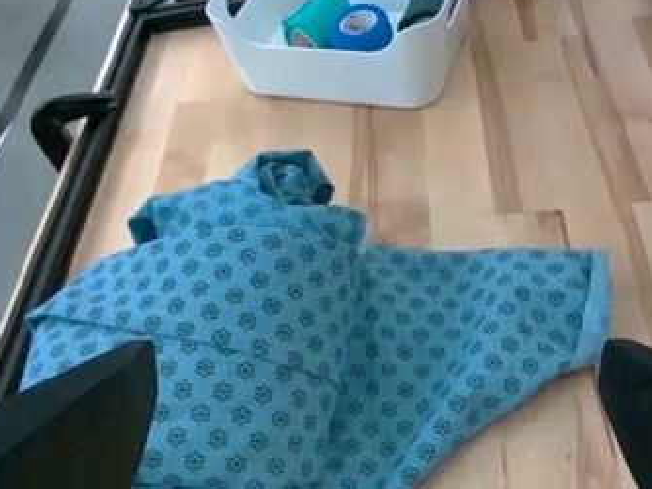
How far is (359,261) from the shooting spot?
14.27 inches

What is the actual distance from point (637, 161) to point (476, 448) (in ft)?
0.752

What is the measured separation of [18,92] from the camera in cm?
214.3

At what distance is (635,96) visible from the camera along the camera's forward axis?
1.510 ft

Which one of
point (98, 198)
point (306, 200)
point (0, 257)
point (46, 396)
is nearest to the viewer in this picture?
point (46, 396)

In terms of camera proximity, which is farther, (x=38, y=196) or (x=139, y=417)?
(x=38, y=196)

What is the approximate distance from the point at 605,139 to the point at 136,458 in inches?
16.74

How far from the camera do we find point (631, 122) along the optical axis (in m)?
0.447

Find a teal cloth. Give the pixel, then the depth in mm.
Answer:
[300,345], 327 mm

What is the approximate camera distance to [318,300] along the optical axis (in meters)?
0.336

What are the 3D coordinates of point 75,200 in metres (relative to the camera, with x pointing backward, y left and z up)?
(-0.489, 0.194, 0.034)

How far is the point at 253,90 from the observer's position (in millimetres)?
546

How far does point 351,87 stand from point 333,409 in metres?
0.265

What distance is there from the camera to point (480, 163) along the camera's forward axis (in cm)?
45.4

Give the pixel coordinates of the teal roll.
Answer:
(320, 22)

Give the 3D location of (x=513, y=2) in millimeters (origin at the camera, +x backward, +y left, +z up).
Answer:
(-557, -164, 212)

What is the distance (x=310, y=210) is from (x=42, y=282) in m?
0.220

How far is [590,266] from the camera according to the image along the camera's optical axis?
35.9cm
